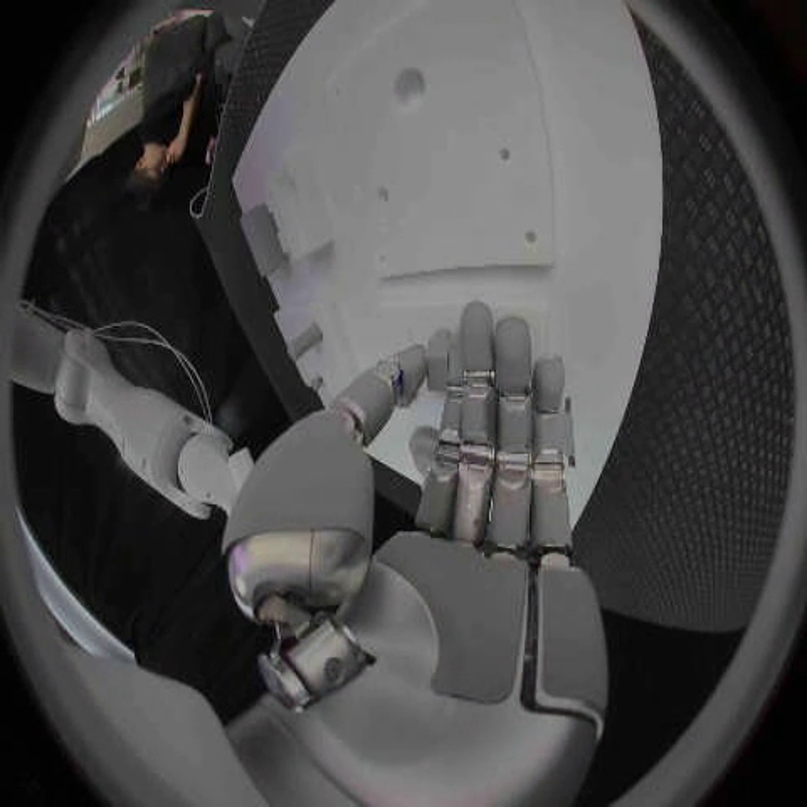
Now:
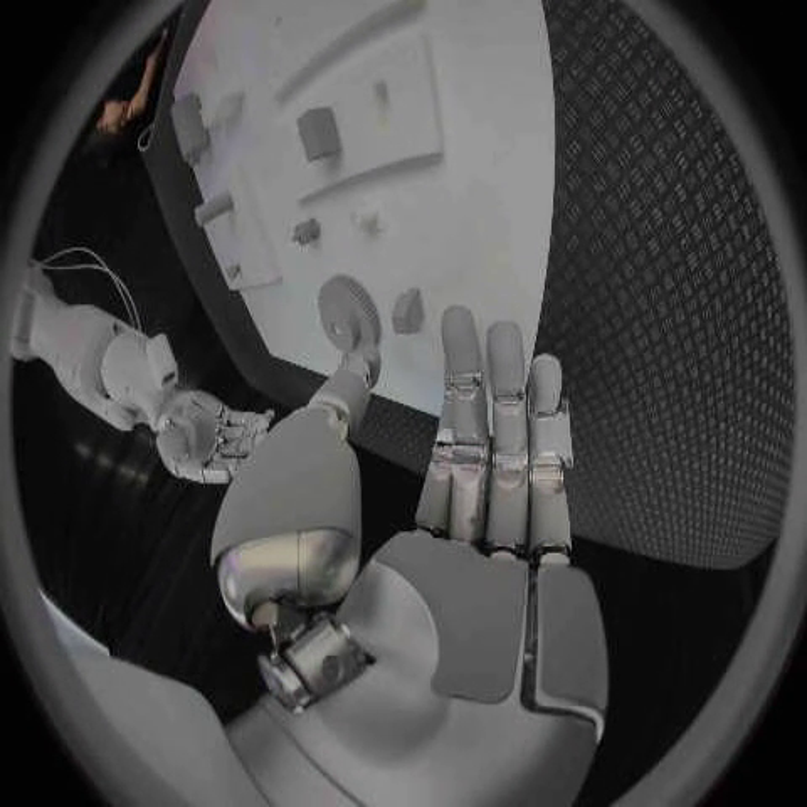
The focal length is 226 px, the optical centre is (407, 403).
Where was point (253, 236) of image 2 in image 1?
[342, 367]
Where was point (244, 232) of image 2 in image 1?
[331, 360]
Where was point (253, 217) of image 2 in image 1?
[344, 355]
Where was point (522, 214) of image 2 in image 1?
[590, 445]
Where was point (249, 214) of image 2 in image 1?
[340, 351]
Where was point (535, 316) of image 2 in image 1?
[586, 496]
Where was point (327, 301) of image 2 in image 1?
[420, 446]
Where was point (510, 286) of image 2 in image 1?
[572, 478]
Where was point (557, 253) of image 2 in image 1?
[609, 462]
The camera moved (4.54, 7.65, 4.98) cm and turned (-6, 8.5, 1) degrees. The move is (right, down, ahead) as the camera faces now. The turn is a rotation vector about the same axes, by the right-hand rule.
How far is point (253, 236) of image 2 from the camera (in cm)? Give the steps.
In image 1: (342, 367)
Lens distortion: too large to triangulate
Estimated depth: about 16.6 cm
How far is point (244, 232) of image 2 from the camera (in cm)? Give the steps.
In image 1: (331, 360)
Lens distortion: too large to triangulate
Estimated depth: about 16.7 cm
